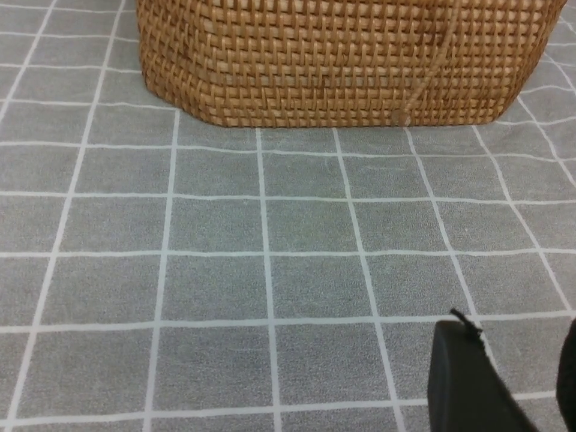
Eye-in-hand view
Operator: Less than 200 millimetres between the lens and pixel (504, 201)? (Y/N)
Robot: N
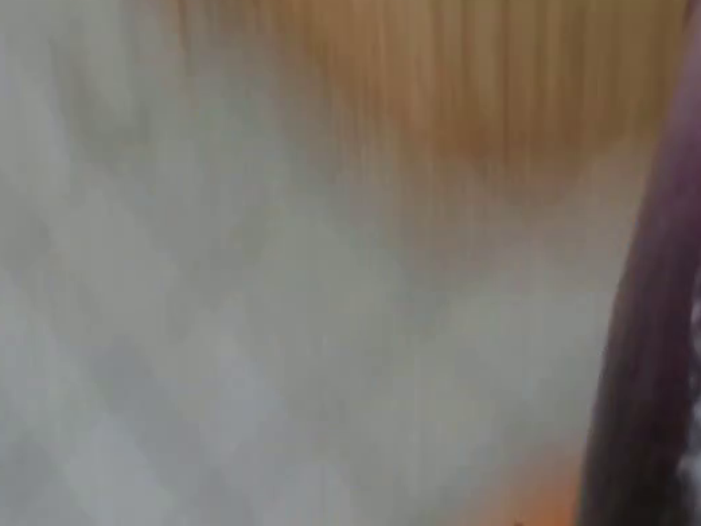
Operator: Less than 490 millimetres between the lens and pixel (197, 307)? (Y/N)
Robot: Y
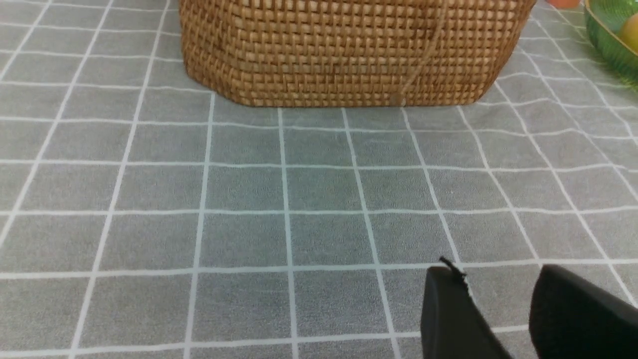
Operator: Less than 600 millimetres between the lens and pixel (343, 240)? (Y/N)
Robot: Y
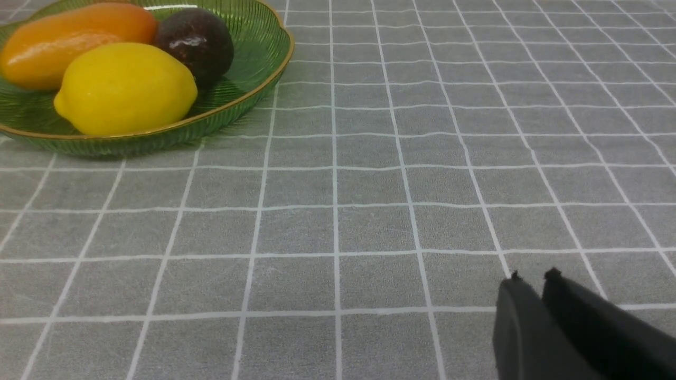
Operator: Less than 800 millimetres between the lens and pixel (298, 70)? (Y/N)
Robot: Y
